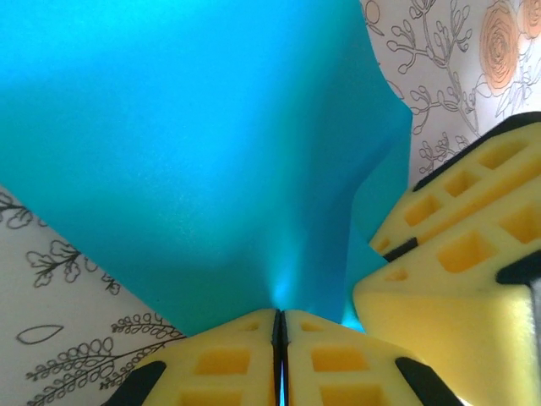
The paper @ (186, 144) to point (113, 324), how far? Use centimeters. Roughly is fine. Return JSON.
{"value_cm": 4}

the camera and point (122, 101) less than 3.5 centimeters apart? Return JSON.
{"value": false}

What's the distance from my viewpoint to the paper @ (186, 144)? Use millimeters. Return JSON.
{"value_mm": 73}

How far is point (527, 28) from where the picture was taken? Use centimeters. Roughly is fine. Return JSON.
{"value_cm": 17}

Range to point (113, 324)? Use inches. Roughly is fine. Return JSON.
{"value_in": 3}

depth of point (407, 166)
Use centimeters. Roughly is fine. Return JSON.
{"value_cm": 12}

